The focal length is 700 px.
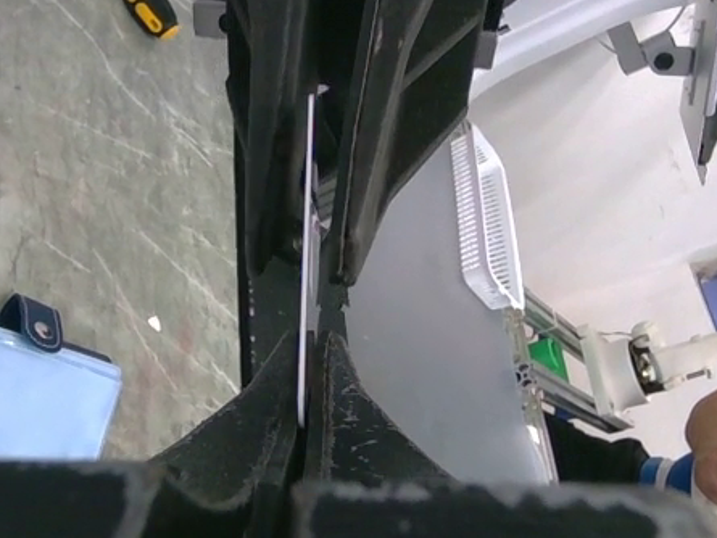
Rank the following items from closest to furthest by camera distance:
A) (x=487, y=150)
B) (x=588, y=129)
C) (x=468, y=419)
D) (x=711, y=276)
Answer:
(x=468, y=419), (x=487, y=150), (x=588, y=129), (x=711, y=276)

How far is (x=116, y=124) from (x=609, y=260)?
206.1 cm

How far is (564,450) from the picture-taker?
3.737 feet

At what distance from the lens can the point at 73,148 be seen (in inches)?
15.97

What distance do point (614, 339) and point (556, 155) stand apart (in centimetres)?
59.4

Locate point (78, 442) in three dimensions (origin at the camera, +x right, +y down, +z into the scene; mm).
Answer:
(-133, 82, 326)

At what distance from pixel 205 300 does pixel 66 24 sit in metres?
0.196

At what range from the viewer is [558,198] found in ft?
5.996

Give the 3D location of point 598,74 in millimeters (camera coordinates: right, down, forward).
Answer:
(458, -371, 1331)

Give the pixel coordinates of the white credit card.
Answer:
(306, 245)

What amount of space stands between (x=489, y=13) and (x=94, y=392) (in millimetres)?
255

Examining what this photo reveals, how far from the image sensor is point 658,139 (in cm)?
159.8

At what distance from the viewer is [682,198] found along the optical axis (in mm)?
1916

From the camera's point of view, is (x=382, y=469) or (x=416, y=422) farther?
(x=416, y=422)

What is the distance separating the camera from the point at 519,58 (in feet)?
1.597

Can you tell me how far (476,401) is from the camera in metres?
0.767

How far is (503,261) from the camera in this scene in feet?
3.040

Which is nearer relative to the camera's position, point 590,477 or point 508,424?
point 508,424
